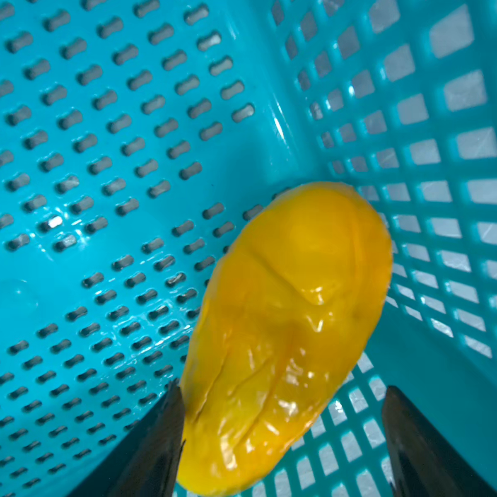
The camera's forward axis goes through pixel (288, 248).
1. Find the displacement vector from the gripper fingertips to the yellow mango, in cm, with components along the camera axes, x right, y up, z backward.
(-0.1, 2.4, 0.9)
